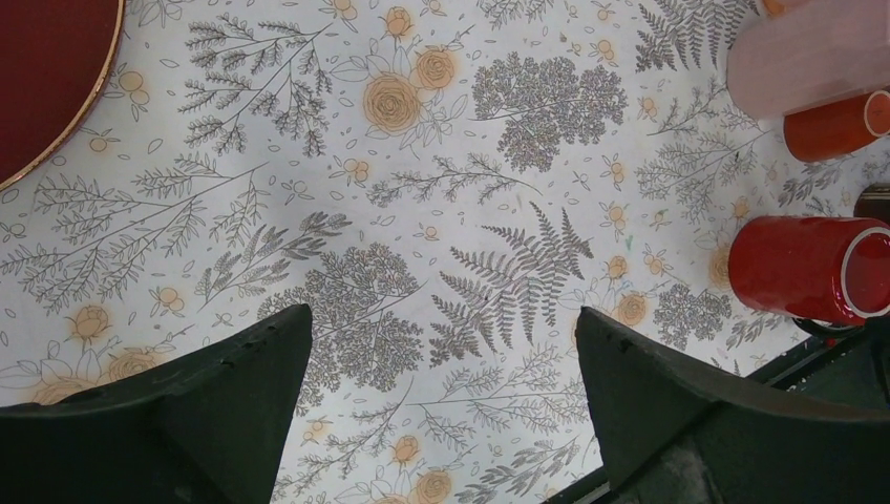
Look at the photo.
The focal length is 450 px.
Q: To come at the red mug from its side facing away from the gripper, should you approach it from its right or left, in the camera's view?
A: Right
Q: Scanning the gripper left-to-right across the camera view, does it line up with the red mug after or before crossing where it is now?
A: After
